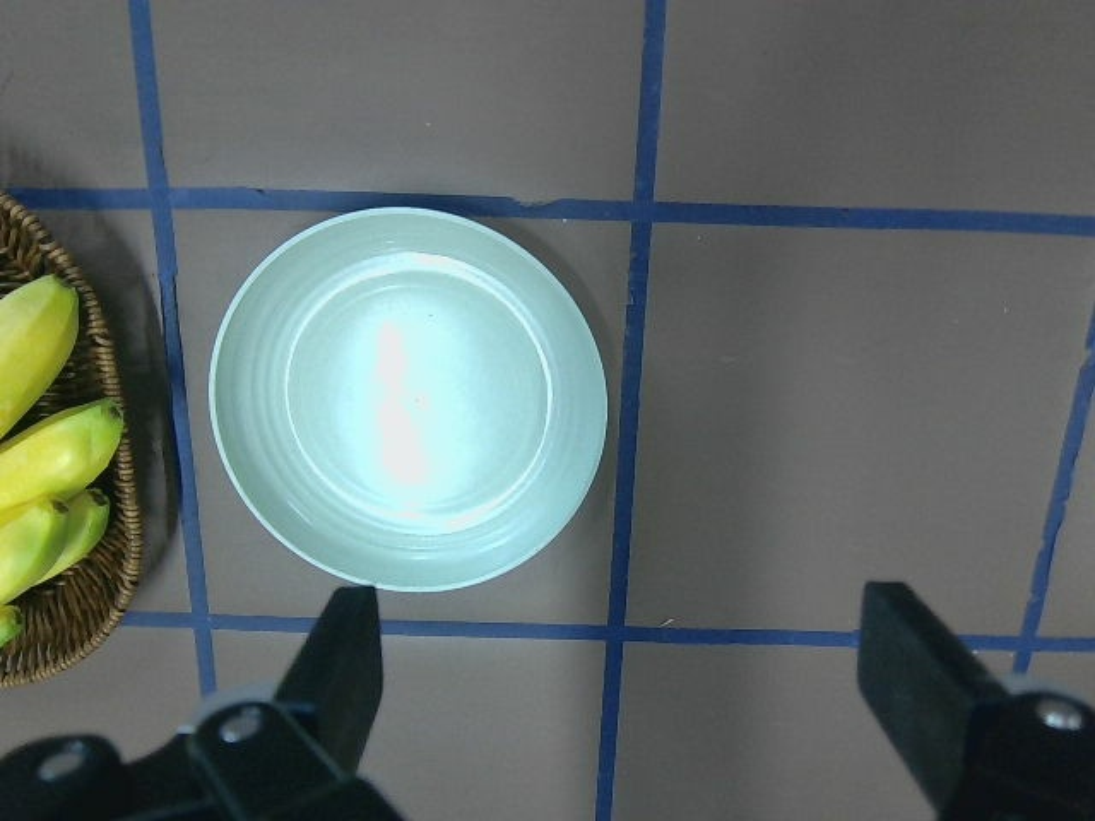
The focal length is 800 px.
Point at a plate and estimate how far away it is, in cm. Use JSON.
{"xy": [408, 402], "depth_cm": 41.6}
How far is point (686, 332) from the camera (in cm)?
41.3
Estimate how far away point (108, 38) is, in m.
0.375
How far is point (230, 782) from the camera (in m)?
0.088
